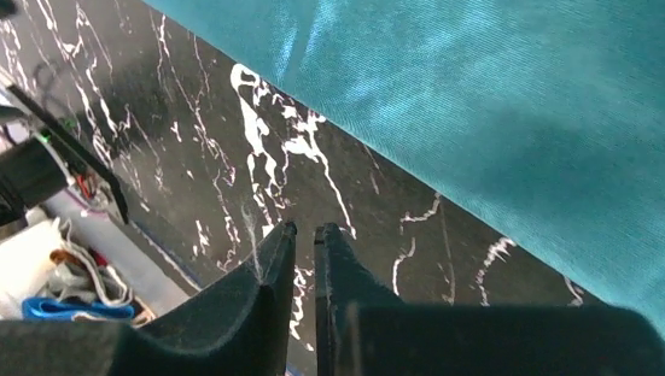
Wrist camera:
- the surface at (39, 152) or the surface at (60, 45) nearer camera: The surface at (60, 45)
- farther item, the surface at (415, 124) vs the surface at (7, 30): The surface at (7, 30)
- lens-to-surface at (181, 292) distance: 53.2 cm
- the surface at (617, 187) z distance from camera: 13.0 cm
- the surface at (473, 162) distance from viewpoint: 15.8 cm
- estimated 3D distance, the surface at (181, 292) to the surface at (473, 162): 43.7 cm
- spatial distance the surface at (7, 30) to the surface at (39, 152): 12.0 cm
